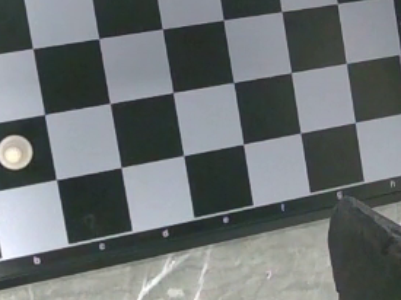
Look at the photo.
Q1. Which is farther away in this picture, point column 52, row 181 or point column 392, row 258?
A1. Point column 52, row 181.

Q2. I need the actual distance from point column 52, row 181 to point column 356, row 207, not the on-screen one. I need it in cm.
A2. Roughly 19.4 centimetres.

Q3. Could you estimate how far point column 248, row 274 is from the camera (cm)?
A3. Roughly 34.5 centimetres.

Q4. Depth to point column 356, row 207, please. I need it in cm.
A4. Roughly 13.5 centimetres.

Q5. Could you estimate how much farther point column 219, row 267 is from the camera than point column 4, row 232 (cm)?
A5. Roughly 4.6 centimetres.

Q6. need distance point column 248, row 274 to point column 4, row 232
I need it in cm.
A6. Roughly 13.2 centimetres.

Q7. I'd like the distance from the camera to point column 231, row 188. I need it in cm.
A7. Roughly 32.2 centimetres.

